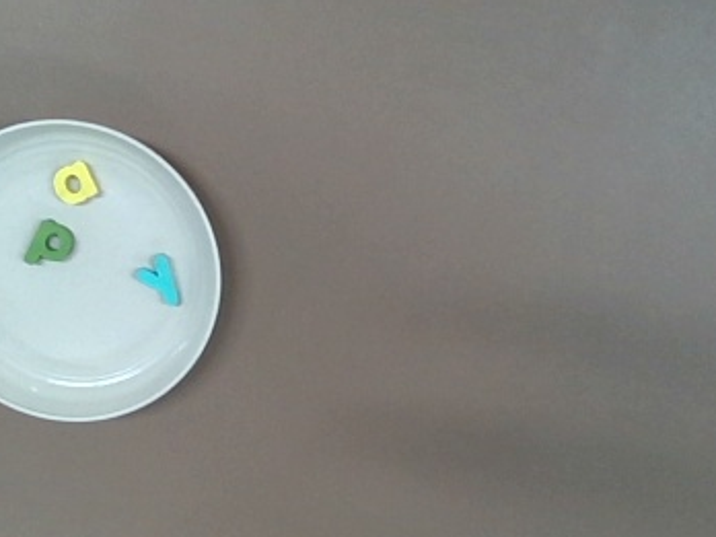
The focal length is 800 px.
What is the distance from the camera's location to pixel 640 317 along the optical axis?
1.813 feet

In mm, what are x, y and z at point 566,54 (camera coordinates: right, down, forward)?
(126, -131, 512)

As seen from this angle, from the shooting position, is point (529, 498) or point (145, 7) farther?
point (529, 498)

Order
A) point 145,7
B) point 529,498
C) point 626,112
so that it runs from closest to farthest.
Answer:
point 145,7 → point 626,112 → point 529,498

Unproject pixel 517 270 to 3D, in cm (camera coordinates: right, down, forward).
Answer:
(10.3, 0.2, 53.9)

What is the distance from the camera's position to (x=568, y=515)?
0.580 metres

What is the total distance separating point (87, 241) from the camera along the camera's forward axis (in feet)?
1.658

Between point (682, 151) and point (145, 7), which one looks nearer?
point (145, 7)

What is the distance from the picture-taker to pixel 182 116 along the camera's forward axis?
49.8 centimetres

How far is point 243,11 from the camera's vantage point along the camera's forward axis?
0.488 metres

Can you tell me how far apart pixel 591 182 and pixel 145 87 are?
290 mm

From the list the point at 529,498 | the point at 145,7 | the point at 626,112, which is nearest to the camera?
the point at 145,7

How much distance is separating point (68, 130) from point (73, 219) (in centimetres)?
5.9

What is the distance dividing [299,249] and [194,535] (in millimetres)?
224

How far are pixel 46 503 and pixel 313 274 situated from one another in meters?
0.257

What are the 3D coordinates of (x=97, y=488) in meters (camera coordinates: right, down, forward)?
(-0.187, 0.158, 0.549)

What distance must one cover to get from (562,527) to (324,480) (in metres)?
0.173

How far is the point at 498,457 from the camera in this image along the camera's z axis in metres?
0.566

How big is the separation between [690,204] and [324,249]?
236 millimetres

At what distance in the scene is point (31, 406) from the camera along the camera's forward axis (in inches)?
20.22

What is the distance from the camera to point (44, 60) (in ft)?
1.586

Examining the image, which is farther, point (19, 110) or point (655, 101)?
point (655, 101)

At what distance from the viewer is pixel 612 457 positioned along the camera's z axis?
573 mm
